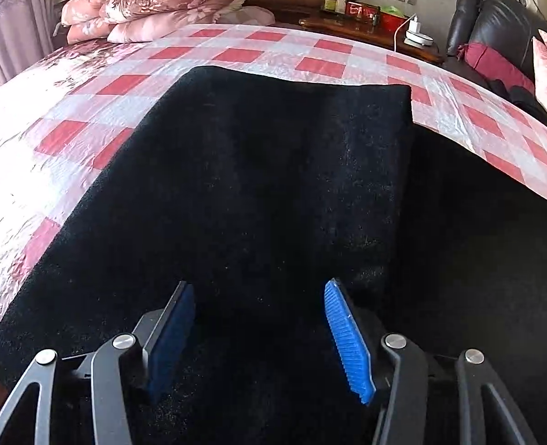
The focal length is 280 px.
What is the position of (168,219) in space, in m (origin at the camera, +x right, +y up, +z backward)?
(-0.058, 0.002, -0.148)

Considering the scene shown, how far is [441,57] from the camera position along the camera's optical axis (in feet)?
2.679

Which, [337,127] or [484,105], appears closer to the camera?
[337,127]

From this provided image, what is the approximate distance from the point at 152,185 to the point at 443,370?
174 mm

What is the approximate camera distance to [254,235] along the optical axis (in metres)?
0.140

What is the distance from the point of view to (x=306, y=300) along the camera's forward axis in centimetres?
12.1

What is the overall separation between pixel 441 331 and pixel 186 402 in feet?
0.406

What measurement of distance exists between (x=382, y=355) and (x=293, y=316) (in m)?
0.052

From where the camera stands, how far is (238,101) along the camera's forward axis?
197 millimetres

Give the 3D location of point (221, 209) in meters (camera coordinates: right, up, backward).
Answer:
(-0.028, 0.007, -0.150)

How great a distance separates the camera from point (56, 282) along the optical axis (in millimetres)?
126

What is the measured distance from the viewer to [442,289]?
0.423ft

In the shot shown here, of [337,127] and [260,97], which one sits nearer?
[337,127]

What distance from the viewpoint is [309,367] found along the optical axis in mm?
103

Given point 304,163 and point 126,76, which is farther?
point 126,76

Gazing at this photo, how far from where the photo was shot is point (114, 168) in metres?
0.174

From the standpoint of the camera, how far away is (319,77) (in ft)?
0.971

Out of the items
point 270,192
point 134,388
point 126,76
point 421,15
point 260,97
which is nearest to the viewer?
point 134,388

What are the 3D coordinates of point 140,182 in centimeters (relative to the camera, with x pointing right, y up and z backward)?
(-8.5, 2.5, -16.4)

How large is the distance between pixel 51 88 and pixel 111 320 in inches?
50.90

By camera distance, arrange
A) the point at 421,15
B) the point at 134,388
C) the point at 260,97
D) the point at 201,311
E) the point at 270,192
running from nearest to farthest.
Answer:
the point at 134,388 → the point at 201,311 → the point at 270,192 → the point at 260,97 → the point at 421,15

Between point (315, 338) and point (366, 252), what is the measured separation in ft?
0.148
